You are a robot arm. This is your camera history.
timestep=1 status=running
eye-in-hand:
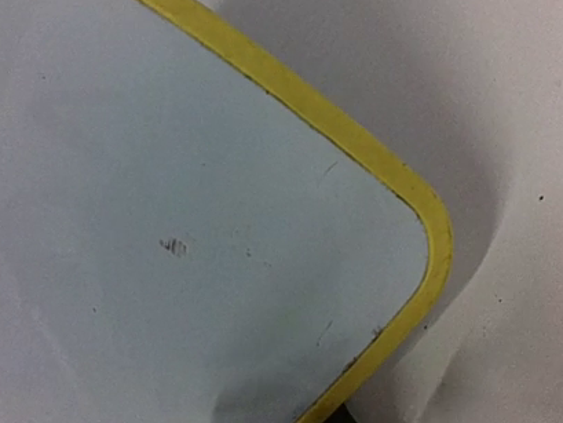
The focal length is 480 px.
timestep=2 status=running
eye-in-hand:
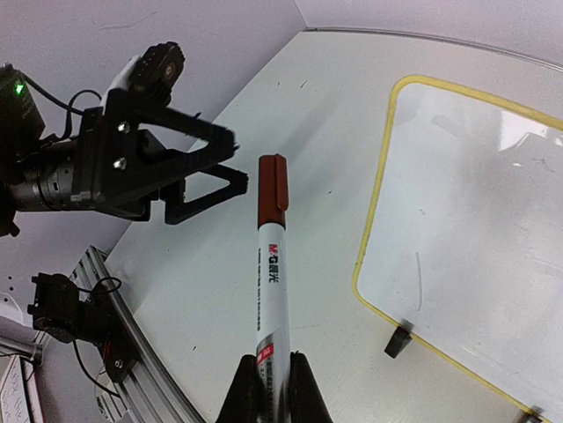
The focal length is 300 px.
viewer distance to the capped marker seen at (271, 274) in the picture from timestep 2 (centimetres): 9.5
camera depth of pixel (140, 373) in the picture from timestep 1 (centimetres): 10.3
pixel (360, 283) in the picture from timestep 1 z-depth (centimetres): 10.0
